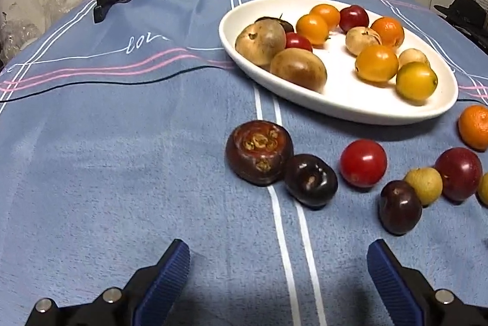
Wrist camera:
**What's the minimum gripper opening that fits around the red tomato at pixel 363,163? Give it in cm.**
Best guess: 3.2 centimetres.

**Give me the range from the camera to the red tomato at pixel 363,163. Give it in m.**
0.153 metres from the camera.

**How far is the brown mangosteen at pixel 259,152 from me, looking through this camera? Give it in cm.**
Roughly 15.2 centimetres.

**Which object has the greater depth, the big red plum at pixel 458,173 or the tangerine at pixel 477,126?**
It would be the tangerine.

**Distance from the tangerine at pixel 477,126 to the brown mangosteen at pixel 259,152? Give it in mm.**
About 206 millimetres apart.

